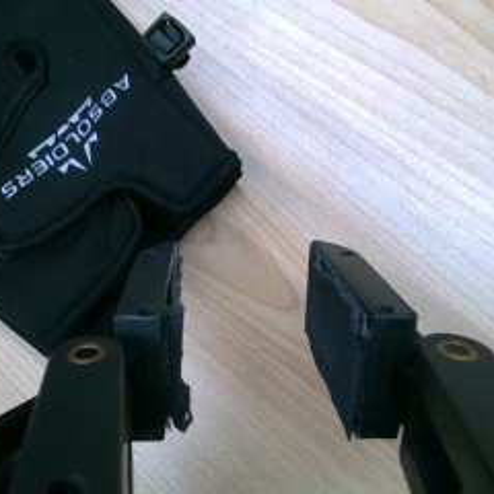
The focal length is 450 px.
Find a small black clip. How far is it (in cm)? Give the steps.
Position in the image: (167, 40)
Edges: (154, 58), (183, 29)
Size in the image = sqrt((183 - 154)^2 + (58 - 29)^2) = 41 px
Actual size: about 1.3 cm
Depth = focal length * actual size / size in the image = 450 * 1.3 / 41 = 14.3 cm
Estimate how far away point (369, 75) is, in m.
0.160
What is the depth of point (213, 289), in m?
0.154
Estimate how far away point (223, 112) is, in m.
0.164
